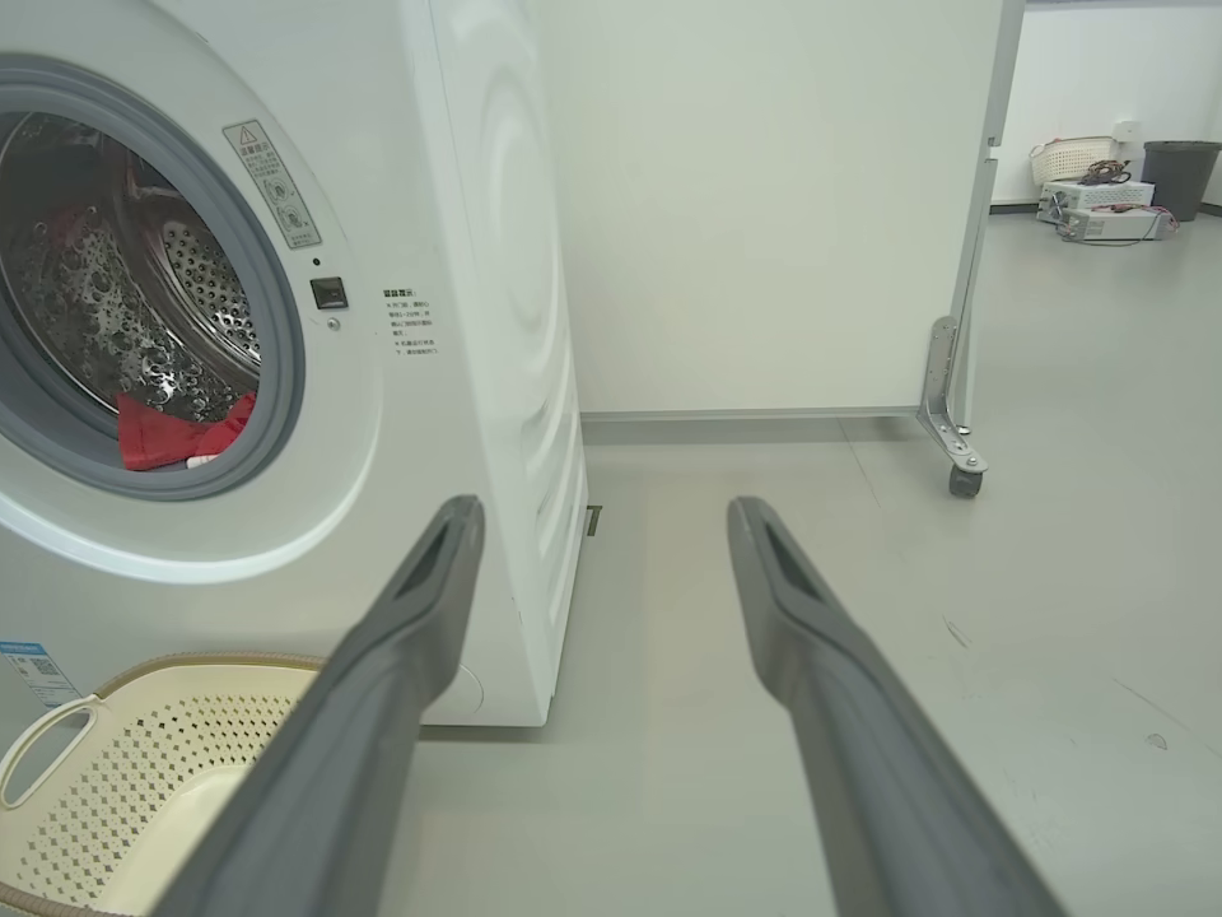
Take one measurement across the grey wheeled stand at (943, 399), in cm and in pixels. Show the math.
True size ≈ 25.4 cm
Edge pixels: (931, 334), (962, 496)
Size in the image = √((962 - 931)² + (496 - 334)²) = 165 px
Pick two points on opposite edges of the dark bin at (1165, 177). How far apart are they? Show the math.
True size ≈ 21.3 cm
Edge pixels: (1142, 175), (1207, 183)
Size in the image = √((1207 - 1142)² + (183 - 175)²) = 65 px
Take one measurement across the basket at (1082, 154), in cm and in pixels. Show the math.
True size ≈ 29.8 cm
Edge pixels: (1031, 167), (1111, 147)
Size in the image = √((1111 - 1031)² + (167 - 147)²) = 82 px
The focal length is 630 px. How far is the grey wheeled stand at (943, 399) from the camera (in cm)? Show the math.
Depth = focal length · true size / size in the image = 630 · 25.4 / 165 = 97.0 cm
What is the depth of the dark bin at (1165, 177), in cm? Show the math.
Depth = focal length · true size / size in the image = 630 · 21.3 / 65 = 206.4 cm
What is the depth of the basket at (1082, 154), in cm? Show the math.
Depth = focal length · true size / size in the image = 630 · 29.8 / 82 = 229.0 cm
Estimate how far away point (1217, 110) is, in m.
2.152
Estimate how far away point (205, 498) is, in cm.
52.2
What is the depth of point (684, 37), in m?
0.797
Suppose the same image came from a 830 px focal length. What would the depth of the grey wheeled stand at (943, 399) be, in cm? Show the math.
Depth = focal length · true size / size in the image = 830 · 25.4 / 165 = 127.8 cm
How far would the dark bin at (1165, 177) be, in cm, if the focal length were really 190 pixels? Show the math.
Depth = focal length · true size / size in the image = 190 · 21.3 / 65 = 62.3 cm
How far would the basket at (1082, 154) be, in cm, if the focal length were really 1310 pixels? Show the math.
Depth = focal length · true size / size in the image = 1310 · 29.8 / 82 = 476.1 cm
